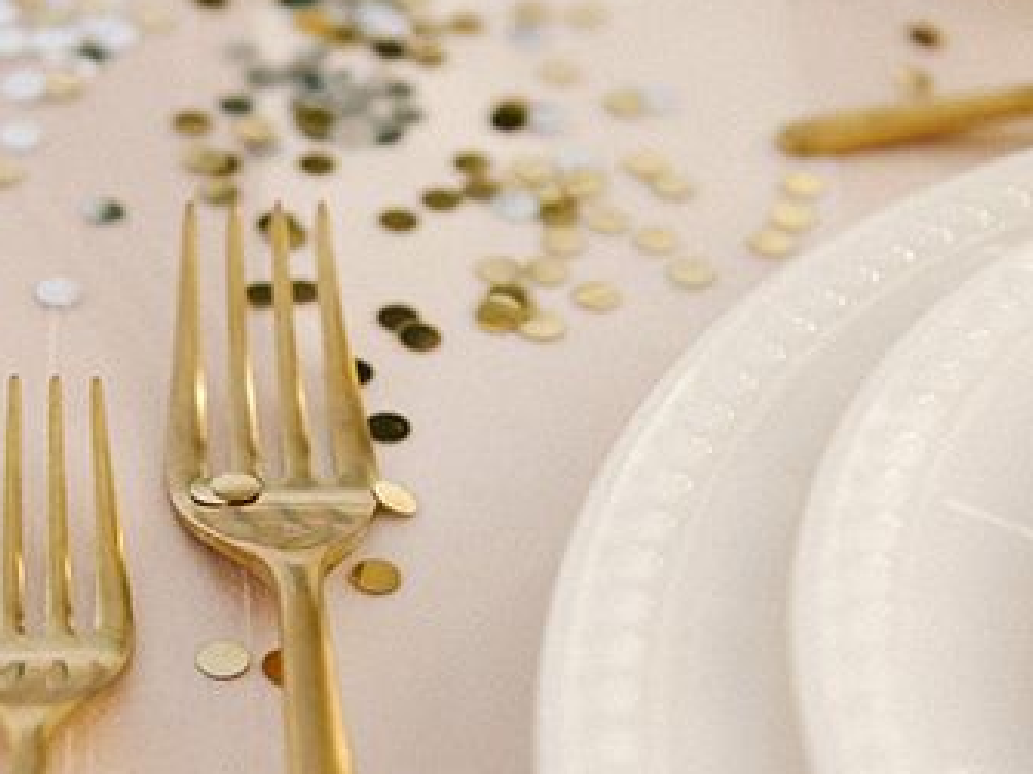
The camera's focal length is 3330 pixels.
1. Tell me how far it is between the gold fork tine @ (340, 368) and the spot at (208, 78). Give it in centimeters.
about 8.8 cm
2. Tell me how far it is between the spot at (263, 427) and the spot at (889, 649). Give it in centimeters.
about 10.8 cm
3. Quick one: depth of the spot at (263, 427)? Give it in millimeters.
about 434 mm
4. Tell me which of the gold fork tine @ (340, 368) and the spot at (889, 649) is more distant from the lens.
the gold fork tine @ (340, 368)
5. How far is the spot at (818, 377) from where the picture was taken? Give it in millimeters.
about 401 mm
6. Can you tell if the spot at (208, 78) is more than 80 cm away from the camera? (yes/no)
no
